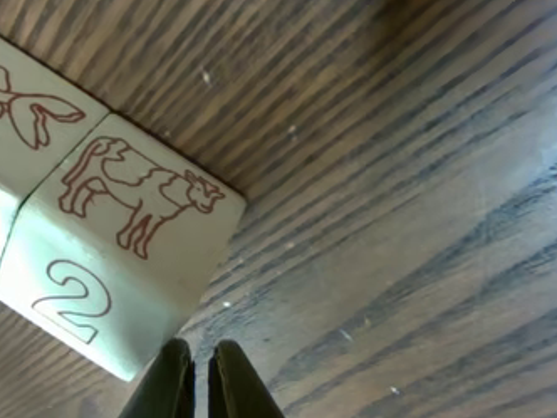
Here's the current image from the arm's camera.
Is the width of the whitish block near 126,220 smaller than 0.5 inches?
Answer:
No
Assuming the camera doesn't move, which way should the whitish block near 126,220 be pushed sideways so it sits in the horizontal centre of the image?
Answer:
Right
